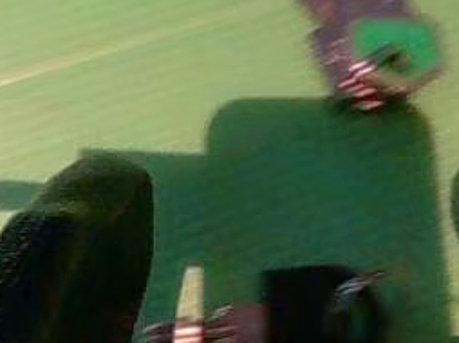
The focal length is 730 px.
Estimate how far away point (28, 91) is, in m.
0.143
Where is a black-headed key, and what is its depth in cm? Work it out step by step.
Pixel: (317, 322)
Opposite edges: (145, 331), (383, 316)
Size in pixels = √((383 − 145)² + (331 − 316)²) = 238 px
True size ≈ 4.2 cm
Distance = focal length × true size / size in pixels = 730 × 4.2 / 238 = 12.9 cm
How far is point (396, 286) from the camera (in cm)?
13.3
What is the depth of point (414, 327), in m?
0.130
